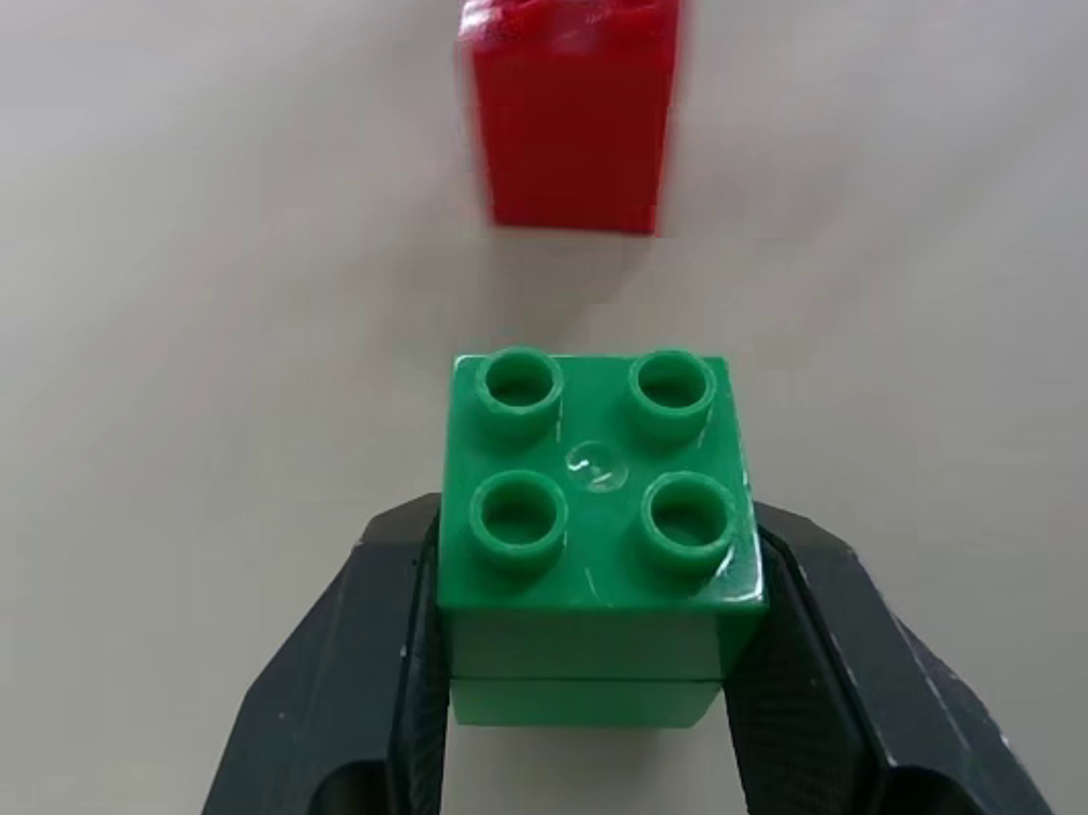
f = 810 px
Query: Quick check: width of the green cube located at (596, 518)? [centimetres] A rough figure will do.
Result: 3 centimetres.
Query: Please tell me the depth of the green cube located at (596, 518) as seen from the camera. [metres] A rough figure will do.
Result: 0.08 metres.
